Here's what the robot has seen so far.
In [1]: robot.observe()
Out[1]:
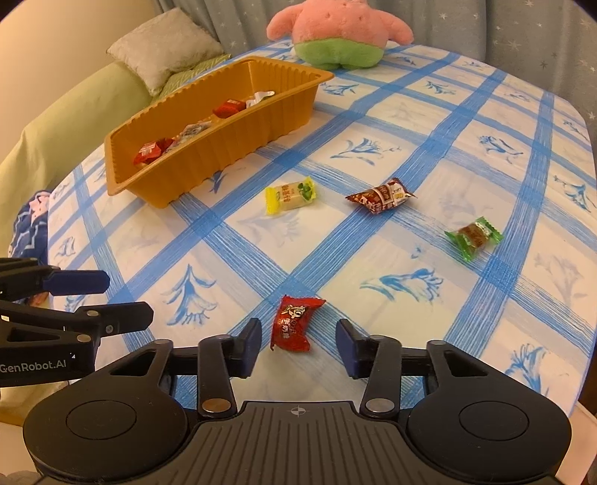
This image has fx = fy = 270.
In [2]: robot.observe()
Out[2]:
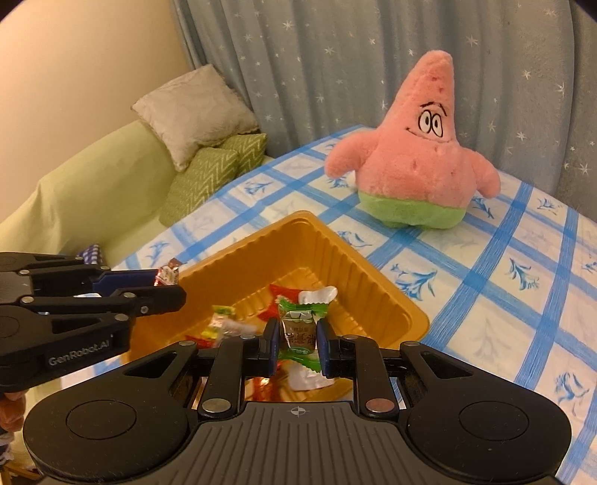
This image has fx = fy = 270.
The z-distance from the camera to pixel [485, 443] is 3.8 centimeters.
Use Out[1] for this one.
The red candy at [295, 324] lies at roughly 16.5 centimeters from the camera.
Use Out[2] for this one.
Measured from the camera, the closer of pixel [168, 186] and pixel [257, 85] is pixel [257, 85].
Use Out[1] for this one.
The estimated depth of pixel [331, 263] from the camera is 20.4 centimeters.
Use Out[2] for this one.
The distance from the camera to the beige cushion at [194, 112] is 98.4 centimeters.
